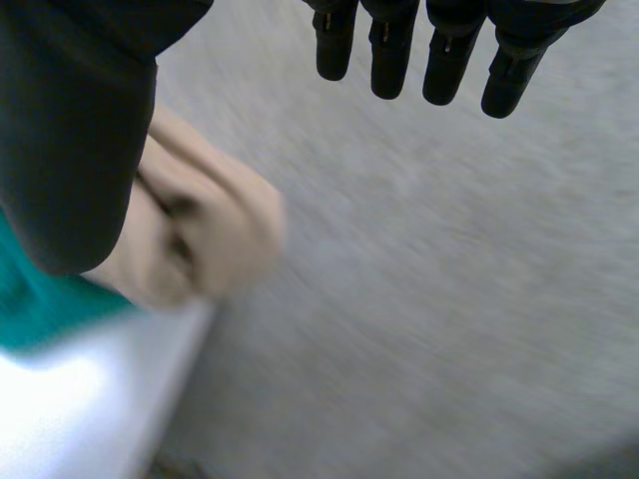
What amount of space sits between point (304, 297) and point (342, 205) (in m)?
0.19

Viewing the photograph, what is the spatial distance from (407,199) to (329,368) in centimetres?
37.0

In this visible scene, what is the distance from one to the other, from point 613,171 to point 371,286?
1.395 ft

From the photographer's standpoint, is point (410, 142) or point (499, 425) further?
point (499, 425)

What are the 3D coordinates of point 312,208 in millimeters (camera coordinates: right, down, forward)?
(-7, -46, 644)

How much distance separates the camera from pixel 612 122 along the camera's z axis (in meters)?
0.58

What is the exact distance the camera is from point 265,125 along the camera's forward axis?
594 millimetres

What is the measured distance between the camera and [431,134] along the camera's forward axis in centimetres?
59.6

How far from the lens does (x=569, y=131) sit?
1.935 ft

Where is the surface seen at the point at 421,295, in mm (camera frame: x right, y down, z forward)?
(190, 107, 706)

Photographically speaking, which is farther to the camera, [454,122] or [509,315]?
[509,315]

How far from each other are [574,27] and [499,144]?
0.18 m

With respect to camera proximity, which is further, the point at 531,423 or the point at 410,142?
the point at 531,423

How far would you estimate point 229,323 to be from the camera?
0.73 metres

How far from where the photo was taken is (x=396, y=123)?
0.59m

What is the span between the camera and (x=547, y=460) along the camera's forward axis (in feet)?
2.84

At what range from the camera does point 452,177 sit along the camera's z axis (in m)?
0.62

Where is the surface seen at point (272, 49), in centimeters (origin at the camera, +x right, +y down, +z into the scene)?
(-6.2, -26.4, 55.3)

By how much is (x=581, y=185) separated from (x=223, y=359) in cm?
70.2

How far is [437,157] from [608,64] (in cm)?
26.4

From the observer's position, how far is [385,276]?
691 millimetres
